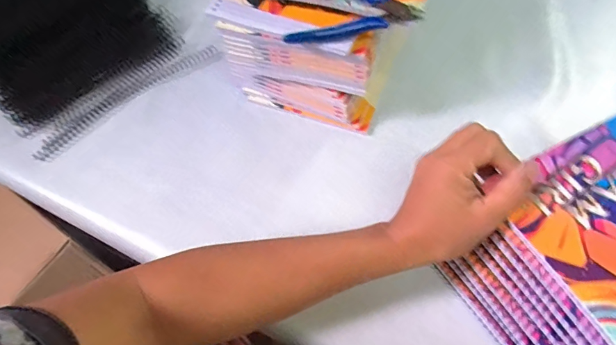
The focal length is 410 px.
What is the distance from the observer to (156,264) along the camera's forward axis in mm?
307

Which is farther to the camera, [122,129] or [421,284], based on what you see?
[122,129]

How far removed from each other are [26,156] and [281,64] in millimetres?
304

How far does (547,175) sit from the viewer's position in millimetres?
319

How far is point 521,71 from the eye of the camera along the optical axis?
1.614 feet

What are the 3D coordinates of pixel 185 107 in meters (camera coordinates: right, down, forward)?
(-0.148, -0.079, 0.498)

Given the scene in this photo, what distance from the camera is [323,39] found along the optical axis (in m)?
0.37

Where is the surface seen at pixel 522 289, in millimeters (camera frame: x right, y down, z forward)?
(160, 88, 308)

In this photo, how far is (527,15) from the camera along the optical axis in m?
0.52

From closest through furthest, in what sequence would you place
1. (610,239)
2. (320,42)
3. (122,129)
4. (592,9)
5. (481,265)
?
(610,239)
(481,265)
(320,42)
(122,129)
(592,9)

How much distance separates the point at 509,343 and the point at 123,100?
0.48 meters

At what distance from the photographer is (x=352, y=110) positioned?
1.485 ft

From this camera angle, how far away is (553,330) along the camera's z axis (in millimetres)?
294

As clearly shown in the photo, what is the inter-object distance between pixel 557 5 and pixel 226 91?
1.392ft

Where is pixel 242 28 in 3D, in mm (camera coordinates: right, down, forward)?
(-64, -139, 403)

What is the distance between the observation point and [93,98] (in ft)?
1.62

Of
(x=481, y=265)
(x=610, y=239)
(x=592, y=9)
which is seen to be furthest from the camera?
(x=592, y=9)

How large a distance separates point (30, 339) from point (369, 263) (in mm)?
223

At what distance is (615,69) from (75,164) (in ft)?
2.04

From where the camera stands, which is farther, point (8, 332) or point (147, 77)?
point (147, 77)

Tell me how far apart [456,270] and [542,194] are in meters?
0.10

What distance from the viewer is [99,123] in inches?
18.94
